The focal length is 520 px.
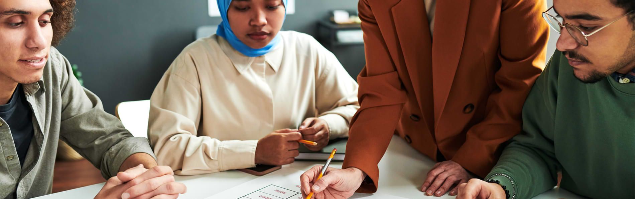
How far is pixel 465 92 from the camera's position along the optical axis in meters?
1.34

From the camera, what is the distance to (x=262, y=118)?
66.3 inches

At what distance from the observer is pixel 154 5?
439 centimetres

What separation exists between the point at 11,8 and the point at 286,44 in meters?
0.86

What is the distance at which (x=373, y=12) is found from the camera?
1.36m

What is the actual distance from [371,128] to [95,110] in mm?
770

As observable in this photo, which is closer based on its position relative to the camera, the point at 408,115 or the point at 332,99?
the point at 408,115

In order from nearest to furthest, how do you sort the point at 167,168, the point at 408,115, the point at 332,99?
the point at 167,168 → the point at 408,115 → the point at 332,99

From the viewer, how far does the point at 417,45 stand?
135 centimetres

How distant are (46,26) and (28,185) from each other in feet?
1.37

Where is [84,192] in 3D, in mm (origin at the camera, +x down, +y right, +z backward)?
(221, -558, -1252)

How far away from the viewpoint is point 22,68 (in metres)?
1.17

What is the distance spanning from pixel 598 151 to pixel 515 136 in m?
0.20

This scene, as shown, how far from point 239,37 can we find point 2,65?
0.66 metres

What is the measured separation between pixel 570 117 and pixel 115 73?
4004mm

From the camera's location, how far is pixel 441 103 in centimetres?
134

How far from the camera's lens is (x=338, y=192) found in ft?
3.84

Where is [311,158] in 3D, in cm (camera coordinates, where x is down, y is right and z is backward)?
(17, -2, -147)

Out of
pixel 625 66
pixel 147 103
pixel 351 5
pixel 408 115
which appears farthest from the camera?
pixel 351 5

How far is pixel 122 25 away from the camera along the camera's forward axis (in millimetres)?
4344

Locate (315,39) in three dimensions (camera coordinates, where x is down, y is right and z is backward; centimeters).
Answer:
(-57, -1, -498)

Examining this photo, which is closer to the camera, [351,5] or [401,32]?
[401,32]

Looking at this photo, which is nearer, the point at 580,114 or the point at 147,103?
the point at 580,114
